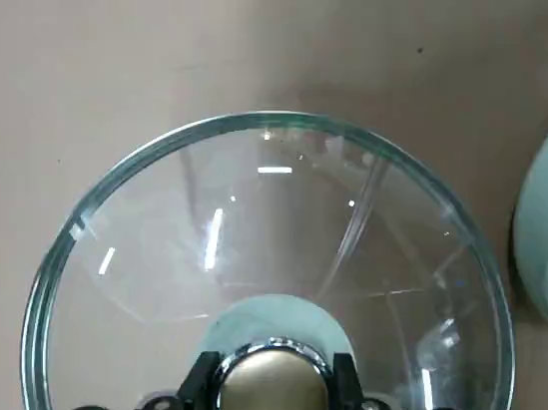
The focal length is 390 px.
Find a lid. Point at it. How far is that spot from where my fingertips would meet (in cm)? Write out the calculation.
Where the fingertips would meet: pixel (277, 370), depth ≈ 15.6 cm
Lid: pixel (274, 239), depth ≈ 28.2 cm
Forward = object depth - fingertip depth = 28.2 - 15.6 = 12.6 cm
Right of the fingertips ≈ -0.9 cm
Down from the fingertips ≈ -5.4 cm
Distance = √(forward² + right² + down²) = √(12.6² + (-0.9)² + (-5.4)²) = 13.7 cm
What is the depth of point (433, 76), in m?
0.297
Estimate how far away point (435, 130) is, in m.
0.309
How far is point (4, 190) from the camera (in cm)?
31.5
